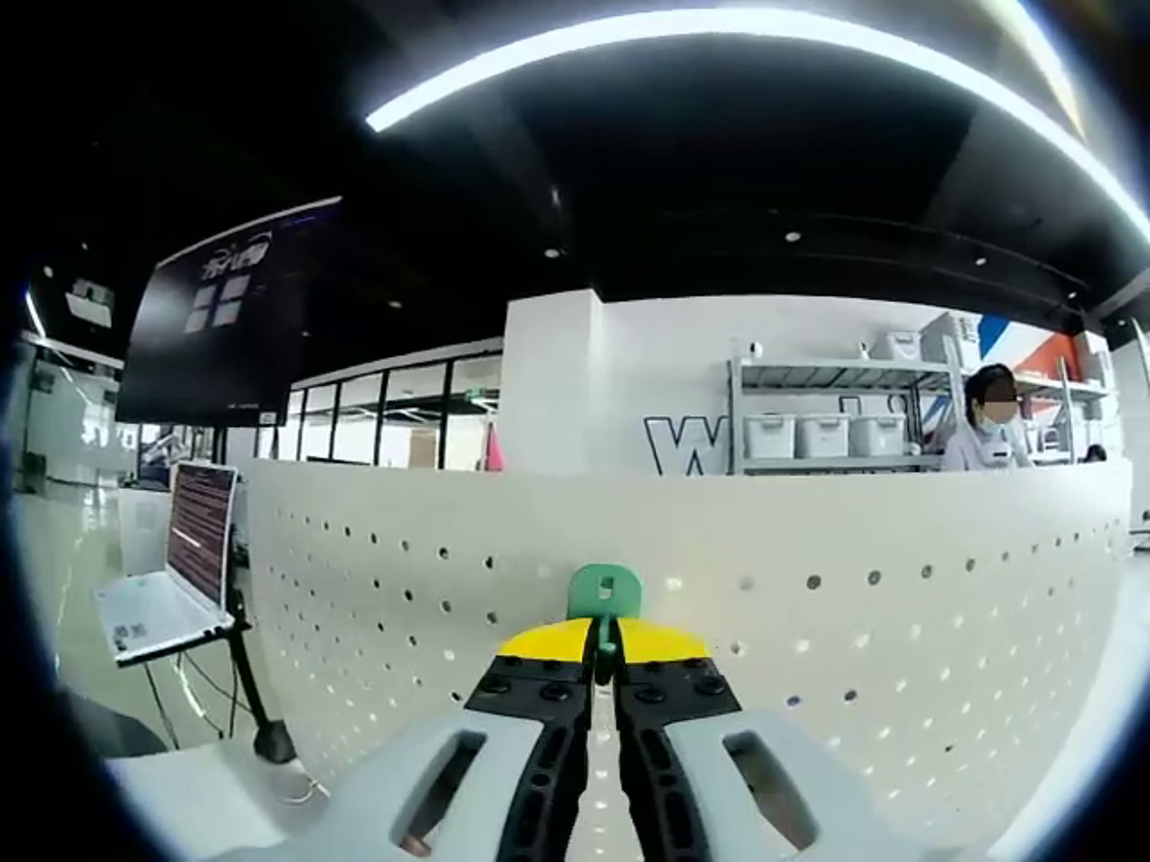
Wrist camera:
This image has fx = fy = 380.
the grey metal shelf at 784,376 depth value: 2.145 m
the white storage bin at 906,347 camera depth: 1.779 m
